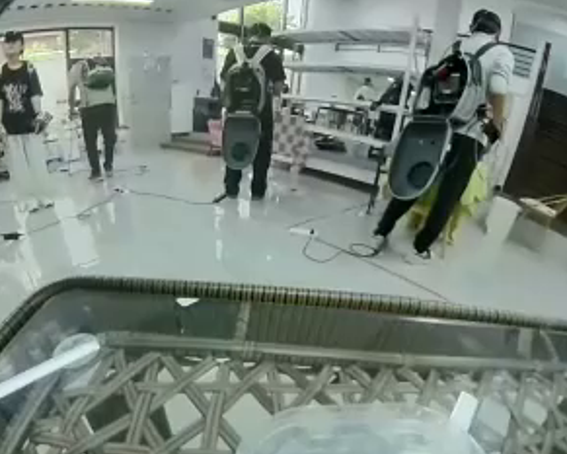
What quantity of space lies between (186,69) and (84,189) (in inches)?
173.57

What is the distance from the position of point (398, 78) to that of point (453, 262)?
202.5 centimetres

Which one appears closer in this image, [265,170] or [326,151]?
[265,170]

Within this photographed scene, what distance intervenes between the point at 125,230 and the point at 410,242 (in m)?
2.092

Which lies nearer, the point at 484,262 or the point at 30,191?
the point at 484,262

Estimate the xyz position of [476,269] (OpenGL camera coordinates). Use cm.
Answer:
(143.3, -24.1, -201.1)

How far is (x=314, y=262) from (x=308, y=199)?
4.329 ft

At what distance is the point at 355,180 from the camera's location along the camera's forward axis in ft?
13.195

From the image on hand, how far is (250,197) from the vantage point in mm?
2844

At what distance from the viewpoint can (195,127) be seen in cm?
664.9

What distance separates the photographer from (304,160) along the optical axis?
3139mm

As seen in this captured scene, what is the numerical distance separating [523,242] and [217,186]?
3367 millimetres

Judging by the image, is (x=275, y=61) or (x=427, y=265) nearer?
(x=427, y=265)

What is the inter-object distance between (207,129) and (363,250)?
5933 mm

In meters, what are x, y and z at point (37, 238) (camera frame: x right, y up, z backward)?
(-1.762, 0.029, -1.765)

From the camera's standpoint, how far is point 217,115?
278.55 inches

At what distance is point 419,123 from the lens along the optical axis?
160.0 cm

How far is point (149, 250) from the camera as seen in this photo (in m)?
1.687

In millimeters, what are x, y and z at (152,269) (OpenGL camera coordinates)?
(-696, -204, -1478)

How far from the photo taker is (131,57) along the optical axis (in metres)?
5.190

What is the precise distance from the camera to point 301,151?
3106 mm

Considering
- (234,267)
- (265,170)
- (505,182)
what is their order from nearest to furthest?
(234,267) → (265,170) → (505,182)

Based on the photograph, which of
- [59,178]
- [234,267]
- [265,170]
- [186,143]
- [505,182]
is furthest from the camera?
[186,143]
